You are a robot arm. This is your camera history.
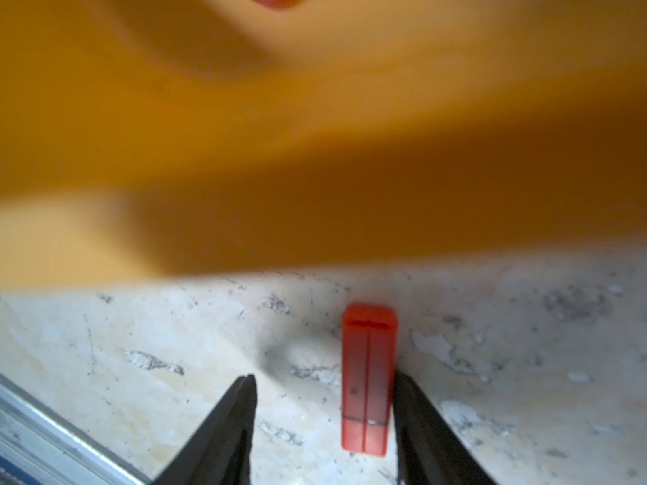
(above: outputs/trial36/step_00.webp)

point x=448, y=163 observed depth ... 6.7 centimetres
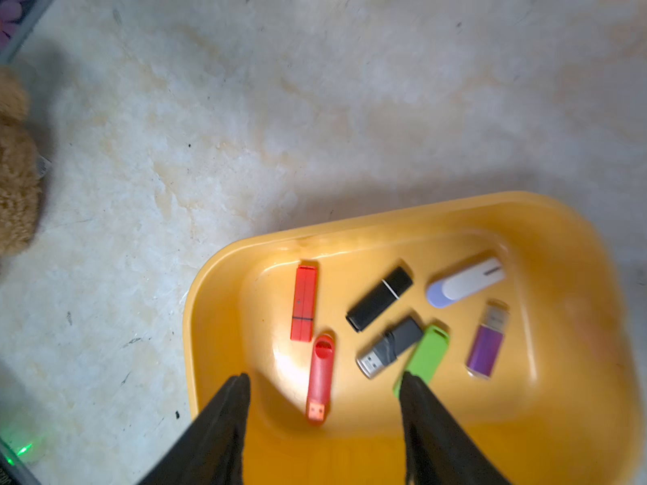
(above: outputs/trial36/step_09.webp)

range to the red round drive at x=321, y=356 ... 20.8 centimetres
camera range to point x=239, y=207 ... 22.2 centimetres
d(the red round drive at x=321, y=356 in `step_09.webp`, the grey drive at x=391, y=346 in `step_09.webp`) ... 5.3 centimetres
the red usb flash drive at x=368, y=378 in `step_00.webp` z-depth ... 8.4 centimetres
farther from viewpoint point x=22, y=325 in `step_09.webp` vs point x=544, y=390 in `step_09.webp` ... point x=22, y=325 in `step_09.webp`
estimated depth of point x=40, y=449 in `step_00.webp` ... 14.7 centimetres
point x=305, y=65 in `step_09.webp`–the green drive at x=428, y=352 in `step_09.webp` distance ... 23.0 centimetres
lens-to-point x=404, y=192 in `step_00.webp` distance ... 7.1 centimetres
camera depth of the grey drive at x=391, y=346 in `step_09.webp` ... 20.6 centimetres
